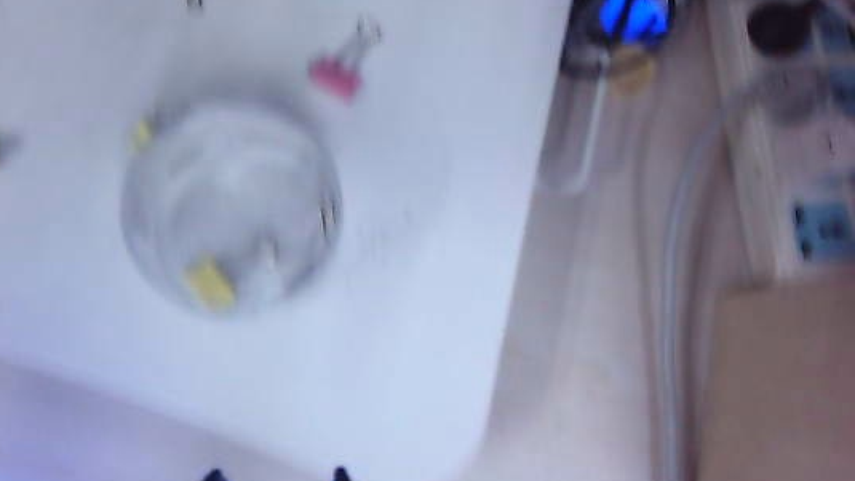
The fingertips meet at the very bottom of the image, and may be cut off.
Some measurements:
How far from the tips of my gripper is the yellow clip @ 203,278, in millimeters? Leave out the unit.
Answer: 290
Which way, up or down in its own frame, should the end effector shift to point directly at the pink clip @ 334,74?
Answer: down
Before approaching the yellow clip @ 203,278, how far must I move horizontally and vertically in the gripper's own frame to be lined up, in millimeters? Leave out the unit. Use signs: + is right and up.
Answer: -74, -152
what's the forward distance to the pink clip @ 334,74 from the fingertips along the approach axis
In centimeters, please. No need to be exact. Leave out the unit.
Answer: 31
